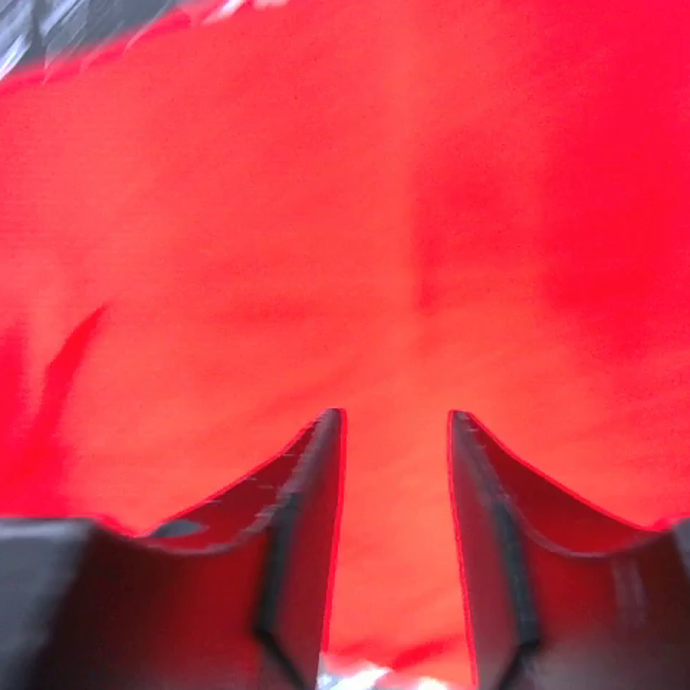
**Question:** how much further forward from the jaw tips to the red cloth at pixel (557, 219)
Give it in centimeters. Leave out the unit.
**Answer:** 10.4

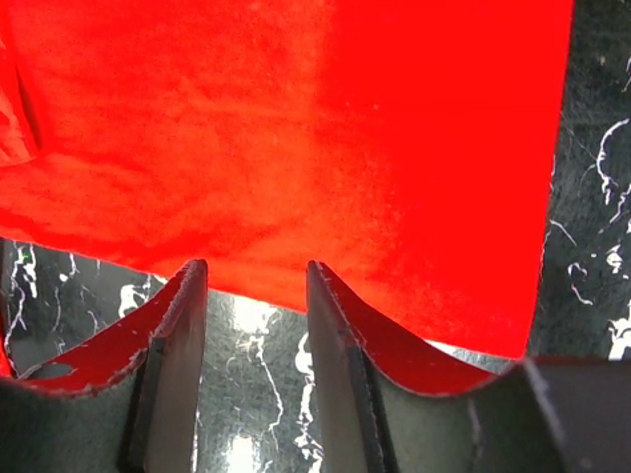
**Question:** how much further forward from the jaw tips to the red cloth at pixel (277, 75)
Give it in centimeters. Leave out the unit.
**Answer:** 16.1

